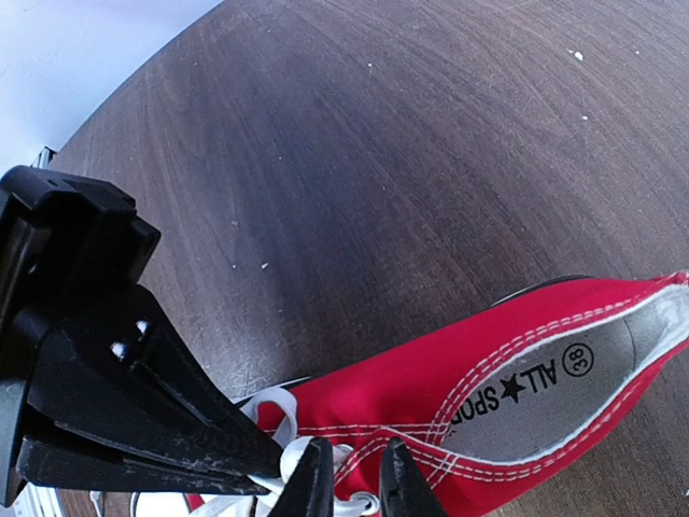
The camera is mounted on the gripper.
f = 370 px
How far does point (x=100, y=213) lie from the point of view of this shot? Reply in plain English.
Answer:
7.7 cm, roughly.
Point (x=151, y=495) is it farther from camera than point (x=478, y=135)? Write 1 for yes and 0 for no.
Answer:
0
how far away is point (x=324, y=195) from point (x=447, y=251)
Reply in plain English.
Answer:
approx 7.6 cm
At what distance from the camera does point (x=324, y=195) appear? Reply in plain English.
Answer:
I'd estimate 20.3 cm.
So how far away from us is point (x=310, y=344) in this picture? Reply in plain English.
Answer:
Approximately 17.6 cm.
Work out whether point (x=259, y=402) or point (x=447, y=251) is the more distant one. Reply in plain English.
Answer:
Point (x=447, y=251) is further.
